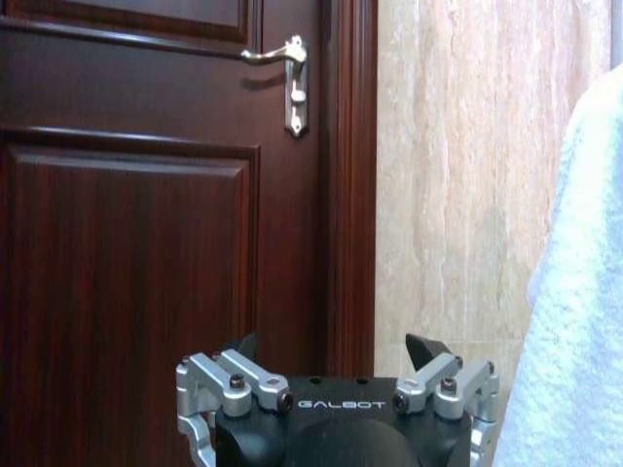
Query: Q: distance between the dark wooden door at pixel [145, 244] and pixel [181, 237]? (in metres) A rough figure will do.
Result: ~0.06 m
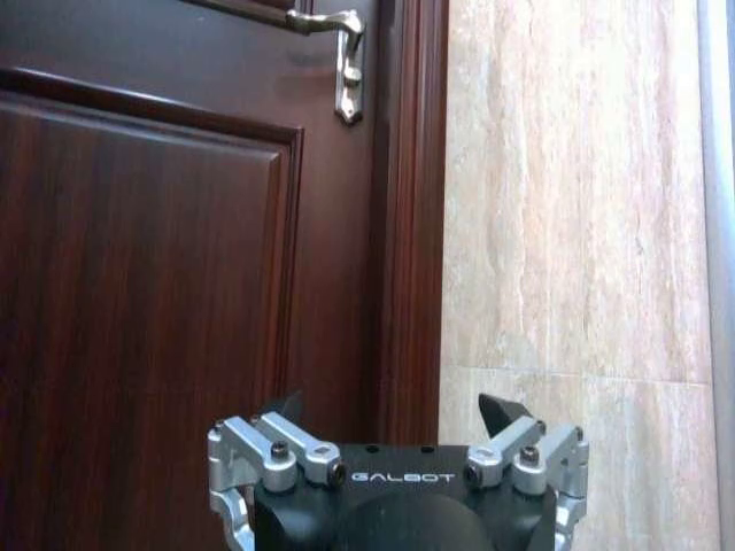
Query: Q: distance between the door at pixel [138, 288] and pixel [322, 323]? (in metres) A rough figure will do.
Result: ~0.25 m
